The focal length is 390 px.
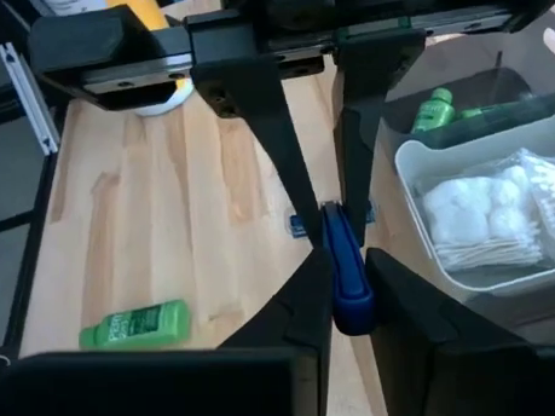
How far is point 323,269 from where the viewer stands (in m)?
0.09

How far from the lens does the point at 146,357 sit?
1.44 inches

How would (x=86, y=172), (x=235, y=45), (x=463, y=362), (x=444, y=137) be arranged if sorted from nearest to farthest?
(x=463, y=362), (x=235, y=45), (x=444, y=137), (x=86, y=172)

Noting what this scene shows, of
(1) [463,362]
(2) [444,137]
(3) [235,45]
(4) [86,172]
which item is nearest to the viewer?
(1) [463,362]

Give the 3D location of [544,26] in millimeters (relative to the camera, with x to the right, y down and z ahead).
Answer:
(269, -184, 367)

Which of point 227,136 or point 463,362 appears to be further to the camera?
point 227,136

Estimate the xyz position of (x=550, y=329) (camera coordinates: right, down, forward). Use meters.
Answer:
(0.210, 0.094, 0.282)

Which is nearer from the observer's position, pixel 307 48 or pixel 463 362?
pixel 463 362

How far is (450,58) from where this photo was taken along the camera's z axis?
0.42m

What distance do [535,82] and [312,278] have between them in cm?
43.7

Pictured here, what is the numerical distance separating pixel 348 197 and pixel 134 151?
0.45 metres

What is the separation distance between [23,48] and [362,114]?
599 mm

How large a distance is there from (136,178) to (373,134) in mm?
421

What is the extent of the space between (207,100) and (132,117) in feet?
1.55

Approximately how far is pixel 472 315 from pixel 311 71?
0.13 metres

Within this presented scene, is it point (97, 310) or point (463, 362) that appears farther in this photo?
point (97, 310)

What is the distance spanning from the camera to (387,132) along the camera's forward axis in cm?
35.0

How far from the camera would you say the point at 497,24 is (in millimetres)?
148

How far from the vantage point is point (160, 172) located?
1.648ft

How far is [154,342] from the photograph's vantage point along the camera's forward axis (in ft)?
1.18

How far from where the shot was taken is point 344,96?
141 millimetres

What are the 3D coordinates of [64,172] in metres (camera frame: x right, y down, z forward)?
(-0.281, -0.048, 0.553)

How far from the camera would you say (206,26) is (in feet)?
0.45
